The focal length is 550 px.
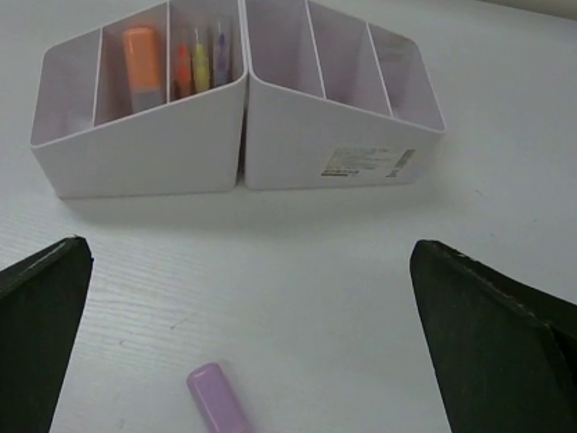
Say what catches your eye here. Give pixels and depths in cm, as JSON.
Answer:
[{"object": "small pale sticker", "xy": [370, 162], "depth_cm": 41.3}, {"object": "white organizer", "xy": [141, 143], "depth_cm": 35.4}]

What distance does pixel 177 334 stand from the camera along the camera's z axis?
0.375m

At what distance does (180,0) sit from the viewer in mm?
366

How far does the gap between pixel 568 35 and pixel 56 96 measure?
1.628 feet

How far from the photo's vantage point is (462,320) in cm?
11.7

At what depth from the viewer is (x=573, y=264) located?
437 millimetres

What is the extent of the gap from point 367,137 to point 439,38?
0.217m

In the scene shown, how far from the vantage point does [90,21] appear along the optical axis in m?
0.500

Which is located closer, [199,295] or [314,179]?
[199,295]

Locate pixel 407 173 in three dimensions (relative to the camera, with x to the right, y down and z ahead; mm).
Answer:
(93, -34, 436)

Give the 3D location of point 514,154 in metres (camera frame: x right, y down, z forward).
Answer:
(0.193, -0.054, 0.480)

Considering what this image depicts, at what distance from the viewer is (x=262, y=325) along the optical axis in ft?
1.263

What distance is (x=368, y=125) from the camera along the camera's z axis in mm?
368

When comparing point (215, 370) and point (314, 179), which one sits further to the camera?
point (314, 179)

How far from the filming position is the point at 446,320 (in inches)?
5.00

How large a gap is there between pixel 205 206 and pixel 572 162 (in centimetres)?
31.7

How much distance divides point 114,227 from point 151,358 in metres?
0.103

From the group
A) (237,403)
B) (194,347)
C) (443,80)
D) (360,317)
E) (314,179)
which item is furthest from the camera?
(443,80)
